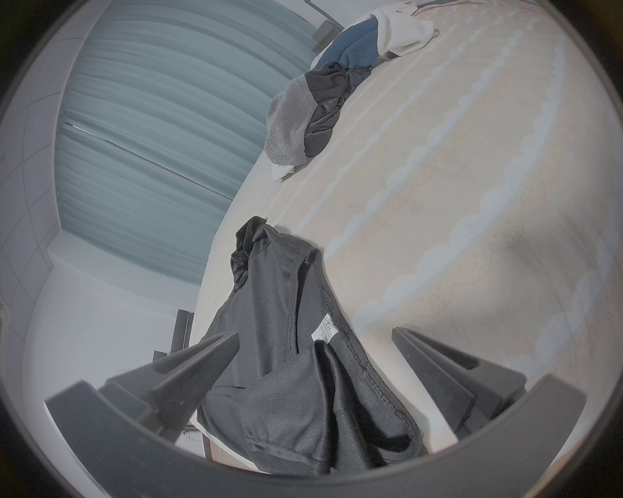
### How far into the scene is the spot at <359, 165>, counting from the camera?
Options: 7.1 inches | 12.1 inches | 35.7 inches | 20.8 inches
7.1 inches

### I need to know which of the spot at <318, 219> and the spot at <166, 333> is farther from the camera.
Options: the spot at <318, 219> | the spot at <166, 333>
the spot at <166, 333>

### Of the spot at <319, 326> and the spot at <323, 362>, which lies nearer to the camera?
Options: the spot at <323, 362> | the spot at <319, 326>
the spot at <323, 362>

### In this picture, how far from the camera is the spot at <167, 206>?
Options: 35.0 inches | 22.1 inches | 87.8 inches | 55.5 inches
55.5 inches

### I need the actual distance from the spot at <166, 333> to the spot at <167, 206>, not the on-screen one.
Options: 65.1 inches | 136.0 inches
65.1 inches

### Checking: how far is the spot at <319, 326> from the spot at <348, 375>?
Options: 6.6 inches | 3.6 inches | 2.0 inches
2.0 inches

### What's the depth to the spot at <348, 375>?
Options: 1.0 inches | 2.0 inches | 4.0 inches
4.0 inches

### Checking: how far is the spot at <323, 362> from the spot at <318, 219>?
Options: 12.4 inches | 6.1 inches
6.1 inches

